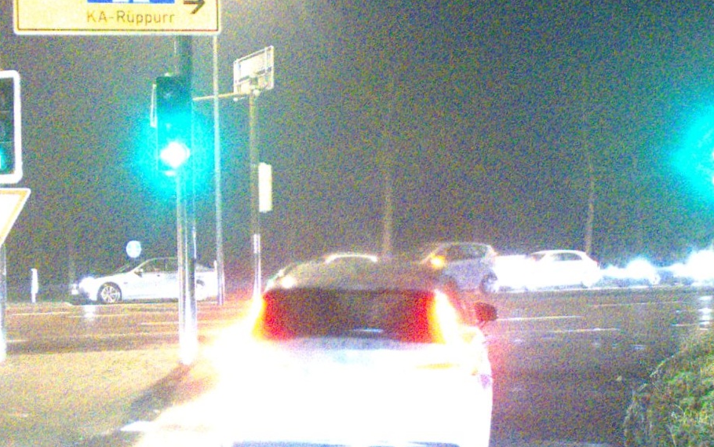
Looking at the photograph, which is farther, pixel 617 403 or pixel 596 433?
pixel 617 403

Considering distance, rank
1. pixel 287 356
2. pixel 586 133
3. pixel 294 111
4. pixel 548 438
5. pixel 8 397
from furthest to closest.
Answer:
pixel 294 111, pixel 586 133, pixel 8 397, pixel 548 438, pixel 287 356

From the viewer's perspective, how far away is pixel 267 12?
15.8m

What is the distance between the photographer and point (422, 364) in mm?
7639

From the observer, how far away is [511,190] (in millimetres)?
65311

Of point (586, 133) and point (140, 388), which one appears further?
point (586, 133)

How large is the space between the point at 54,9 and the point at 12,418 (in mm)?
6063

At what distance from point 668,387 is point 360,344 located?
6.41m

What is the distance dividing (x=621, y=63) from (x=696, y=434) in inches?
2458

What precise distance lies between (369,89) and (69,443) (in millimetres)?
43749

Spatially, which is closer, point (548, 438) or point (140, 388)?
point (548, 438)

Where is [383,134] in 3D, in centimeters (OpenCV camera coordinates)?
(106, -349, 5266)

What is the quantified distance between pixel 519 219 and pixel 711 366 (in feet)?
177

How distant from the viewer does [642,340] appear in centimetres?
2056

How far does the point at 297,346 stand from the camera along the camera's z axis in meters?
7.69

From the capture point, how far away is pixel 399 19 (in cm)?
5300

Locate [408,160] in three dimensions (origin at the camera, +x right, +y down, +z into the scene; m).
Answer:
(2.17, -2.53, 53.85)

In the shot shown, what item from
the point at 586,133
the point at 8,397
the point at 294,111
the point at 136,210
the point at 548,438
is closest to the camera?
the point at 548,438

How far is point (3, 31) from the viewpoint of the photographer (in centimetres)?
1514

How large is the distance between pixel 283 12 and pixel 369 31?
3757cm

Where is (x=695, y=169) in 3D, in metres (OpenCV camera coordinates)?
(4.75, -0.72, 18.10)

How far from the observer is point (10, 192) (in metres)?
15.9

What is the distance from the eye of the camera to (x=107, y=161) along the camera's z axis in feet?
201
